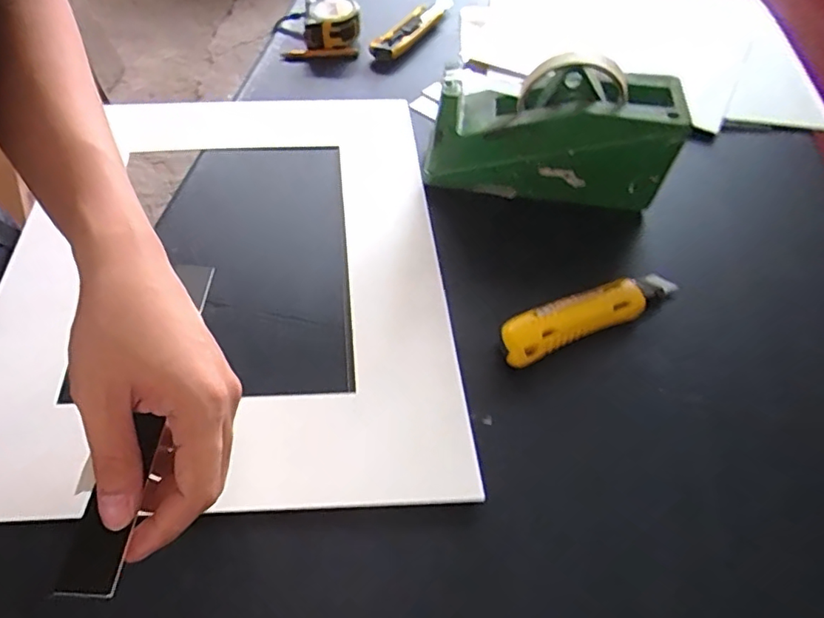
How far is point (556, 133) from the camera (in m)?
0.443
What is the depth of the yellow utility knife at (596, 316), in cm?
42.4
